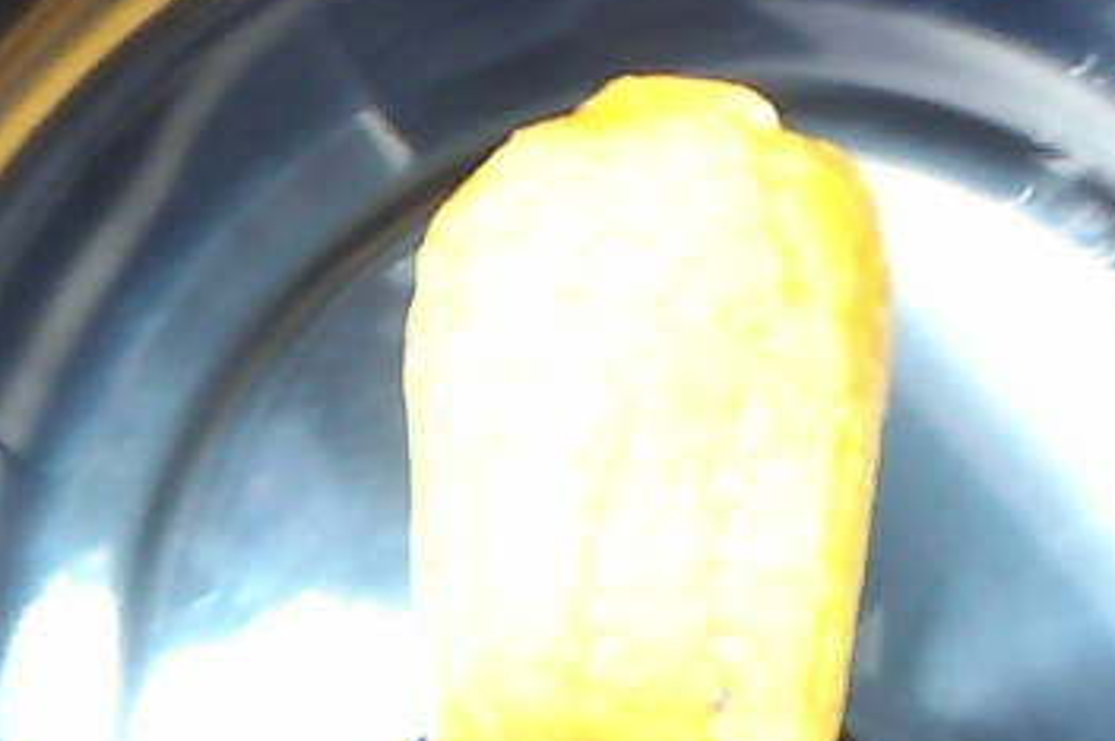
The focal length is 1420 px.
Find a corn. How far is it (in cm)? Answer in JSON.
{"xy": [644, 679], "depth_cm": 9.9}
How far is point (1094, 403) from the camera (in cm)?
18.0
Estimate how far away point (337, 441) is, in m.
0.164
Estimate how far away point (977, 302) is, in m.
0.177
